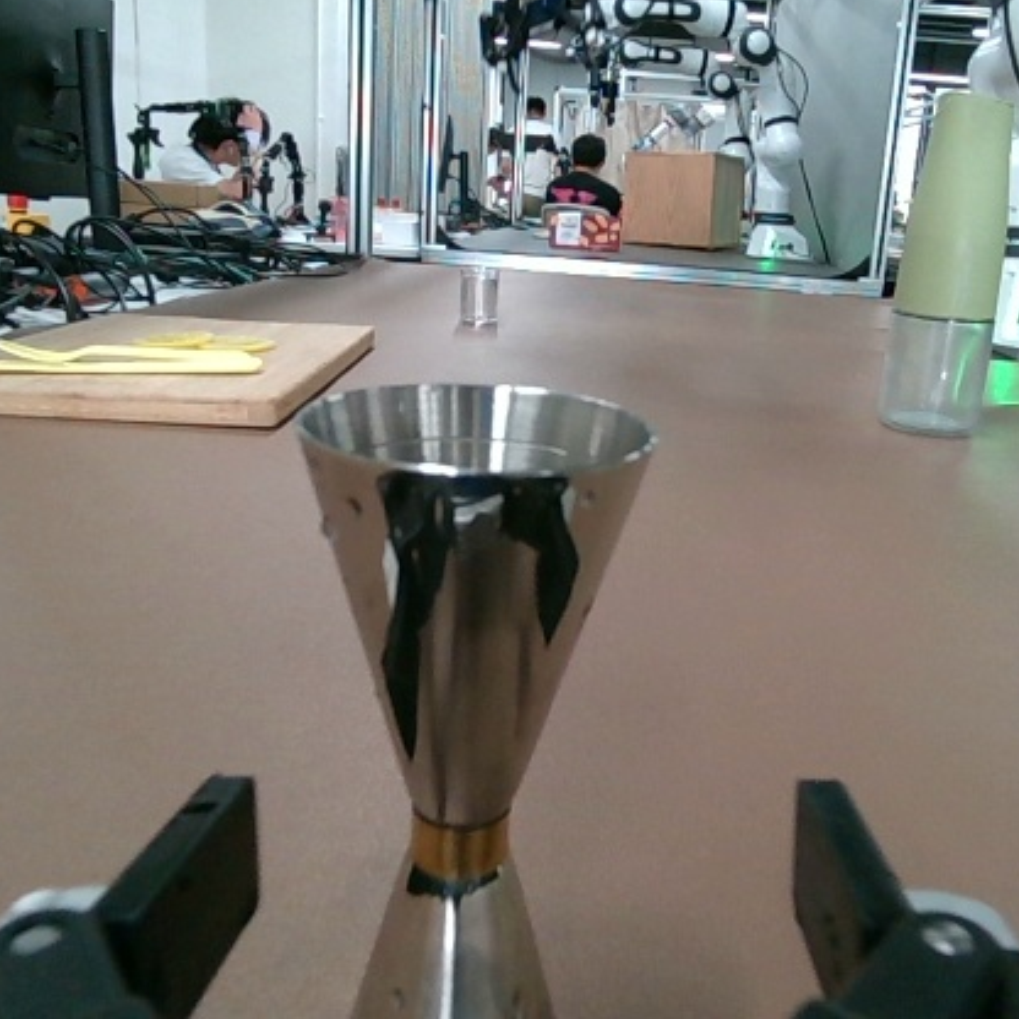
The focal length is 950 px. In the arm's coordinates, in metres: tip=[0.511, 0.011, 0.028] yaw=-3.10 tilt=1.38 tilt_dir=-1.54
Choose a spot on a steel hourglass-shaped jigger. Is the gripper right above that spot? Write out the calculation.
Steel hourglass-shaped jigger: pixel (471, 625)
Going straight down, the gripper lands at: (526, 904)
Error right in the picture ≈ -0.008 m
Error up in the picture ≈ -0.025 m (measured in the arm's xy plane; from this camera angle, the point appears above the landing spot)
Picture right, in the arm's axes = (cos(yaw), sin(yaw)) = (cos(-3.10), sin(-3.10)) = (-0.999, -0.042)
Picture up, in the arm's axes = (-sin(yaw), cos(yaw)) = (0.042, -0.999)
Move = error right × picture right + error up × picture up = -0.008 × (-0.999, -0.042) + (-0.025) × (0.042, -0.999) = (0.007, 0.025) m
New position = tip + move = (0.511, 0.011) + (0.007, 0.025) = (0.518, 0.036) m
Length of the move = √(0.007² + 0.025²) = 0.026 m
Lined up (within 0.02 m)? 0.026 ≥ 0.02, so no
